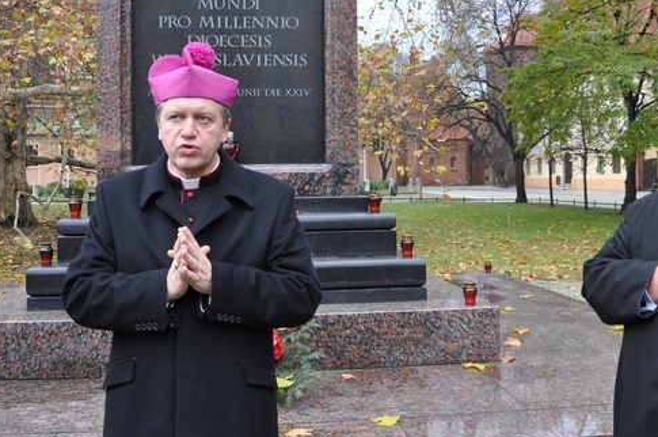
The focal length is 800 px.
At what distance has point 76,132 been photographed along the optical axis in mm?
18883

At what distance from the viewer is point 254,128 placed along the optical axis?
22.8 ft

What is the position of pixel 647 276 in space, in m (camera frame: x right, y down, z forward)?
(1.03, 0.19, 2.56)

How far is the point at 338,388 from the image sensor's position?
5.13 m

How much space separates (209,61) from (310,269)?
2.57 feet

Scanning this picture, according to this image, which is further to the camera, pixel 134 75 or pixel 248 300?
pixel 134 75

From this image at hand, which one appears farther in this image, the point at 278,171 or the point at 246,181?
the point at 278,171

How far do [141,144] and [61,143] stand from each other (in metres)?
11.2

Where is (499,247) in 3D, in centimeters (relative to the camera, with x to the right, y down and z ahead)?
(420, 71, 1947)

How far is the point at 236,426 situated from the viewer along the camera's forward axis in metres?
2.57

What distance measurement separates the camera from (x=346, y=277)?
19.8 feet

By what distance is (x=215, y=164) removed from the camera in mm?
2735

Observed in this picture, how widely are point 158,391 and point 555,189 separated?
6660 cm

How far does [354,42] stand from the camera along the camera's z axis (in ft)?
22.6

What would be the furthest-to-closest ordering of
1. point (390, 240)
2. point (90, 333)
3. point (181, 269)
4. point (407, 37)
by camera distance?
point (407, 37), point (390, 240), point (90, 333), point (181, 269)

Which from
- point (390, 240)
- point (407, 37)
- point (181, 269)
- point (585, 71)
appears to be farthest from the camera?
point (585, 71)

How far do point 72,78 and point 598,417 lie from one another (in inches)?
555

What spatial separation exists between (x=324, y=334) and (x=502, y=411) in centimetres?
142

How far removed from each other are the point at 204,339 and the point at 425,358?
3308 millimetres

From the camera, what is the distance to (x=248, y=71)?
22.5ft

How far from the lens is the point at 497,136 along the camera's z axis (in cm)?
5714

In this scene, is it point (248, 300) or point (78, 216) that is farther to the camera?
point (78, 216)

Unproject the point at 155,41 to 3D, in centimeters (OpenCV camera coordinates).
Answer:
(-149, -152, 682)
